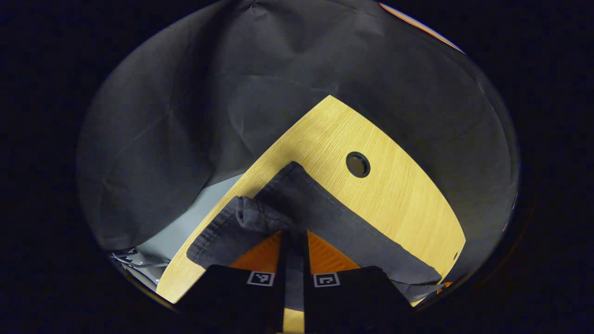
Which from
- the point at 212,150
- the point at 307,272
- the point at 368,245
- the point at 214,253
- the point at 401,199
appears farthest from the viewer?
the point at 212,150

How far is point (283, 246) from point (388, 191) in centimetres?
26.1

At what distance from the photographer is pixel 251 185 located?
0.702 feet

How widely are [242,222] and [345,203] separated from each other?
0.168 metres

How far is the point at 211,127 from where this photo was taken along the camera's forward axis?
48.6 centimetres

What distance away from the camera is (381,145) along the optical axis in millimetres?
308

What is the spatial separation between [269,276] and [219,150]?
2.279 feet

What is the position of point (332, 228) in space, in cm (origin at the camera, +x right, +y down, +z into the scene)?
(5.7, 10.3, 21.4)

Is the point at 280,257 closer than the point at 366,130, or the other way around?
the point at 280,257

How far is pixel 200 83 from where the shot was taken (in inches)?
11.53

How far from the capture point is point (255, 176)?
0.723ft

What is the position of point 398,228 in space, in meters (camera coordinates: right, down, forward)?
(0.221, 0.141, 0.242)

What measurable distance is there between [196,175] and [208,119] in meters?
0.332

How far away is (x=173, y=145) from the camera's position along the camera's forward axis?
369 millimetres

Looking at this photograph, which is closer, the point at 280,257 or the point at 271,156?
the point at 280,257

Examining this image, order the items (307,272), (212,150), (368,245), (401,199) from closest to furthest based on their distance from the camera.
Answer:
(307,272) < (368,245) < (401,199) < (212,150)

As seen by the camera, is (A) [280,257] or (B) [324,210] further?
(B) [324,210]

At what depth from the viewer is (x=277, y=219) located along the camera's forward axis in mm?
156

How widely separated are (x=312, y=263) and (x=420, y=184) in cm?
39.8

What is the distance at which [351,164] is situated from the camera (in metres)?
0.268

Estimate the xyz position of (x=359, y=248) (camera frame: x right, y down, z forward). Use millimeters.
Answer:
(106, 148, 202)

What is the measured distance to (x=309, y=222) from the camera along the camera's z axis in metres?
0.209

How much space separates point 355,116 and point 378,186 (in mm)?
197
